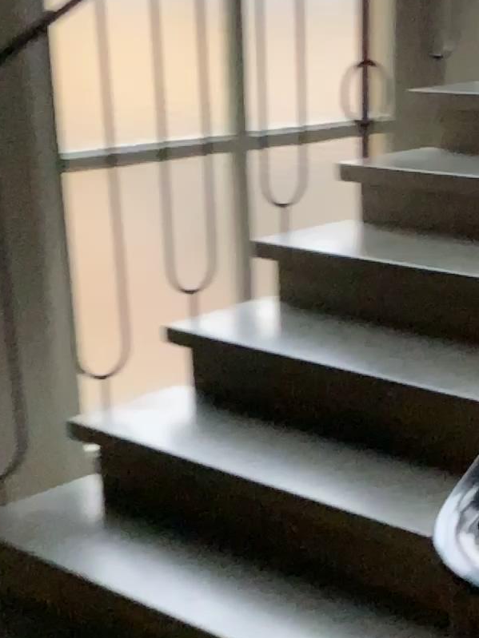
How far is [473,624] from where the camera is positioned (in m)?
1.40

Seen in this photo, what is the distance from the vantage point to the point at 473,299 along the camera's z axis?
2832 mm

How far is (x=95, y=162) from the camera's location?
11.2ft

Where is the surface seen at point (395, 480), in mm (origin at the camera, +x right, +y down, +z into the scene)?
(306, 316, 2490)

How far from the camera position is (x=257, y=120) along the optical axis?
3.70 metres

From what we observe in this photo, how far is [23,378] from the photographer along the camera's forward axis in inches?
128

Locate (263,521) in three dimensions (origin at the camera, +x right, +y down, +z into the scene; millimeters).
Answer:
(48, 415, 2592)

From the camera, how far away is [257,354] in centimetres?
292

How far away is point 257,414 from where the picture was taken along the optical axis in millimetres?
2954

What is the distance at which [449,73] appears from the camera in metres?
3.79

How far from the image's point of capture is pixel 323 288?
10.3ft
